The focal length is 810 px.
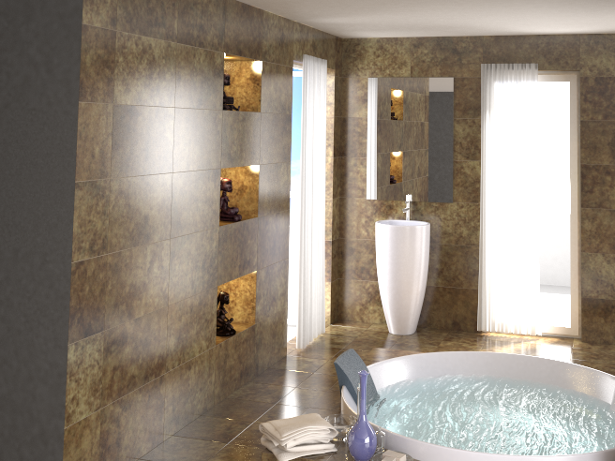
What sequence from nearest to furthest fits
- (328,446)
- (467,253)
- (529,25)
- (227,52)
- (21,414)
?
1. (21,414)
2. (328,446)
3. (227,52)
4. (529,25)
5. (467,253)

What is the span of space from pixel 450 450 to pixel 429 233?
302cm

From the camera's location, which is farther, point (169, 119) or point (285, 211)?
point (285, 211)

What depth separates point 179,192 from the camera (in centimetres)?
461

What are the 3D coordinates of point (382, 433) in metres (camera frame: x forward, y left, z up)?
(4.21, -0.37, -0.96)

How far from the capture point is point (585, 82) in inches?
255

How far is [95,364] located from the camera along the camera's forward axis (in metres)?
4.02

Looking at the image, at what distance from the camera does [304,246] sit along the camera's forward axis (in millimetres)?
6378

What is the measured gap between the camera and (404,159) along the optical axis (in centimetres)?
706

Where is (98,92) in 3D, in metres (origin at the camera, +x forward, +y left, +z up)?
(3.80, 0.98, 0.65)

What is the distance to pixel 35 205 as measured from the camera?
380 cm

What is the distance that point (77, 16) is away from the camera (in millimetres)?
3633

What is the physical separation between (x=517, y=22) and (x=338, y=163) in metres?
2.12

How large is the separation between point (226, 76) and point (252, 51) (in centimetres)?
29

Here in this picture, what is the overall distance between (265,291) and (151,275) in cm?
156

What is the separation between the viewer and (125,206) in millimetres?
4112

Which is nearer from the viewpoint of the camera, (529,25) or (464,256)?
(529,25)

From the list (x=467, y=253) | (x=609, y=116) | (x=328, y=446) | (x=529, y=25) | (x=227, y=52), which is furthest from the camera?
(x=467, y=253)

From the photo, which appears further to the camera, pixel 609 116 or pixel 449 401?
pixel 609 116

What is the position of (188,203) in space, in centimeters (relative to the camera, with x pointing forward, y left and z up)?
(472, 67, 16)

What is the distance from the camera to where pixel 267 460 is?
166 inches

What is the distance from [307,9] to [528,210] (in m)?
2.62

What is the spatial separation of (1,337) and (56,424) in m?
0.47
